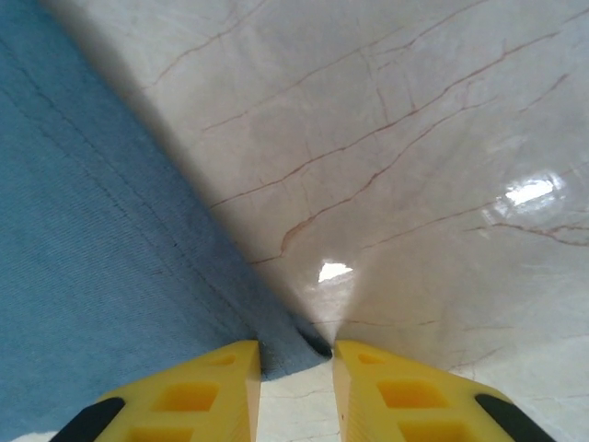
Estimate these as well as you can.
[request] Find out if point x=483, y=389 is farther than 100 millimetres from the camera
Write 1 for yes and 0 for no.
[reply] 0
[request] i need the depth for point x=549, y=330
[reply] 77 millimetres
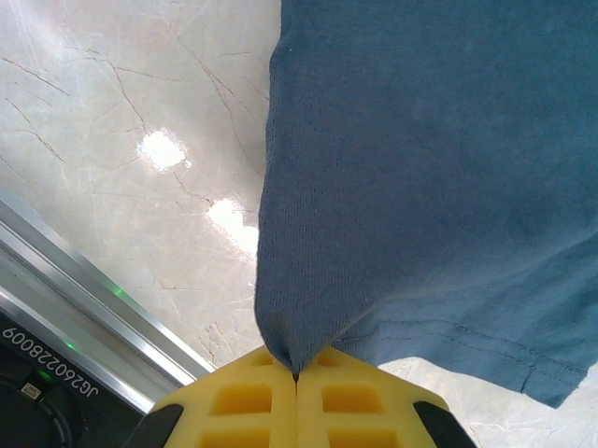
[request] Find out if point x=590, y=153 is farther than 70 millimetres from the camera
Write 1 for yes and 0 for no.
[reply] 1
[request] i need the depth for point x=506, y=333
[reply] 148 millimetres
